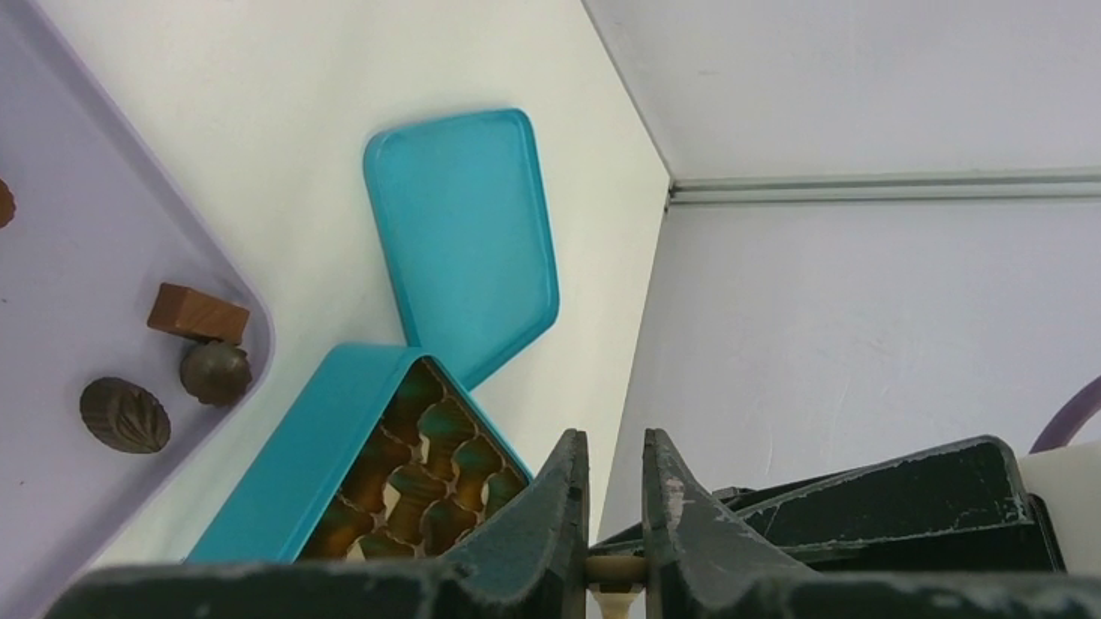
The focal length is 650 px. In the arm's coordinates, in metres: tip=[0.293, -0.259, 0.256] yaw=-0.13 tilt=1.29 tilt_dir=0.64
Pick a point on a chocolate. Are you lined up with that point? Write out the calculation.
Chocolate: at (122, 412)
Where the gripper would land if lowered vertically: (20, 381)
Gap right in the picture ≈ 0.024 m
Gap up in the picture ≈ -0.017 m
Picture right, in the arm's axes = (cos(yaw), sin(yaw)) = (cos(-0.13), sin(-0.13)) = (0.992, -0.130)
Picture up, in the arm's axes = (-sin(yaw), cos(yaw)) = (0.130, 0.992)
Move = gap right × picture right + gap up × picture up = 0.024 × (0.992, -0.130) + (-0.017) × (0.130, 0.992) = (0.022, -0.020) m
Target = tip + move = (0.293, -0.259) + (0.022, -0.020) = (0.315, -0.279) m
Length of the move = √(0.022² + (-0.020)²) = 0.030 m
Lined up (within 0.02 m)? 0.030 ≥ 0.02, so no
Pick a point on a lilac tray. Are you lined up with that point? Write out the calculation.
Lilac tray: at (104, 236)
Where the gripper would land if lowered vertically: (20, 381)
Gap right in the picture ≈ 0.032 m
Gap up in the picture ≈ 0.054 m
Picture right, in the arm's axes = (cos(yaw), sin(yaw)) = (cos(-0.13), sin(-0.13)) = (0.992, -0.130)
Picture up, in the arm's axes = (-sin(yaw), cos(yaw)) = (0.130, 0.992)
Move = gap right × picture right + gap up × picture up = 0.032 × (0.992, -0.130) + 0.054 × (0.130, 0.992) = (0.039, 0.049) m
Target = tip + move = (0.293, -0.259) + (0.039, 0.049) = (0.332, -0.210) m
Length of the move = √(0.039² + 0.049²) = 0.063 m
Lined up (within 0.02 m)? 0.063 ≥ 0.02, so no
